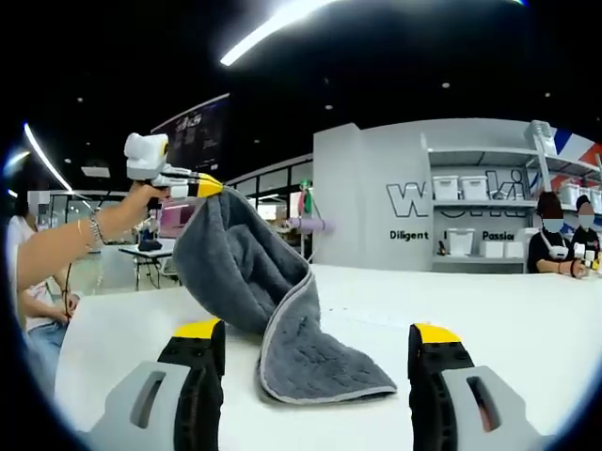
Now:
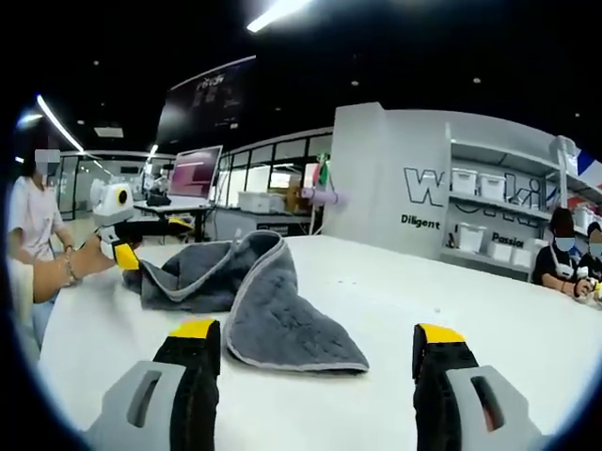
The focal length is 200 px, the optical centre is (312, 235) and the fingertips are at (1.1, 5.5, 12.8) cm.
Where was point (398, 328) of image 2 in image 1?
[393, 344]
